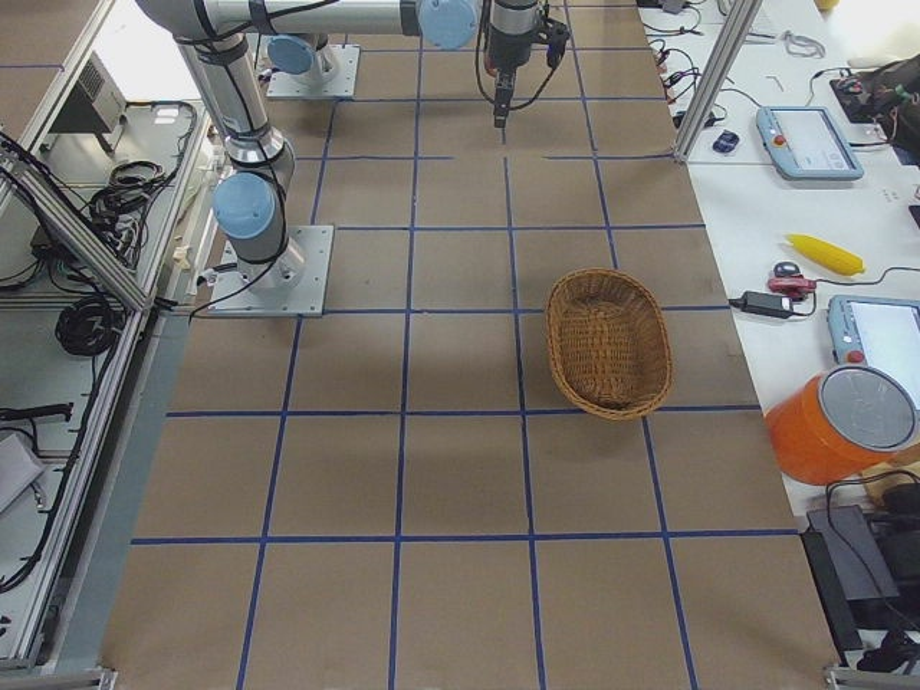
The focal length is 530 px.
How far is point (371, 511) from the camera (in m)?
0.973
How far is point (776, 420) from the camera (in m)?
1.044
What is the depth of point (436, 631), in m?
0.873
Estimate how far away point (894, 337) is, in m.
1.201
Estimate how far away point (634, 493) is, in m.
0.981
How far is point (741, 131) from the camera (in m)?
1.581
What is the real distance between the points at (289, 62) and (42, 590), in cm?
162.4
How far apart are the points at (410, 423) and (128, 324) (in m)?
1.443
